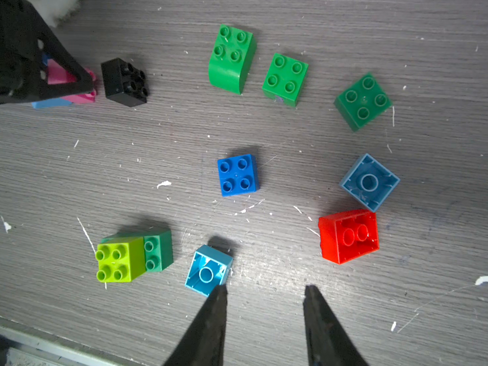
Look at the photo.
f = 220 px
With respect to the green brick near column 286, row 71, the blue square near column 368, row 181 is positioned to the right in the frame.
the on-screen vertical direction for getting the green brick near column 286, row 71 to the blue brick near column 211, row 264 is down
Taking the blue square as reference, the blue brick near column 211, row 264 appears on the left side in the photo.
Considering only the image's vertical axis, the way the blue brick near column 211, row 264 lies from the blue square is down.
